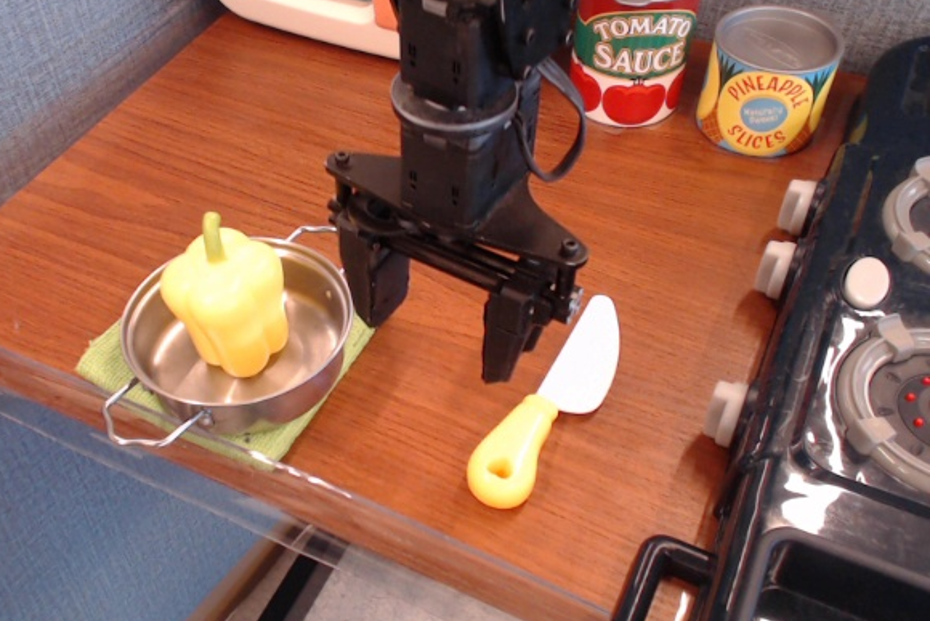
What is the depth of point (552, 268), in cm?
33.0
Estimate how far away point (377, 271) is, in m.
0.369
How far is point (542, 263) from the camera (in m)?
0.330
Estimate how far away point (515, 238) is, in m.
0.323
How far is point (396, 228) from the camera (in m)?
0.354
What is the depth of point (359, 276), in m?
0.366
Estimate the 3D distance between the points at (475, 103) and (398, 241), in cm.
7.9
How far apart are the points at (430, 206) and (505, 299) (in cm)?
4.0
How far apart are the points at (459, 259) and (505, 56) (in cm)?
8.1
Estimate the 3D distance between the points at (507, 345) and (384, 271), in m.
0.061
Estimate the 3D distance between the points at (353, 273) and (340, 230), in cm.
2.0
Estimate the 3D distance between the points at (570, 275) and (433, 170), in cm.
5.7
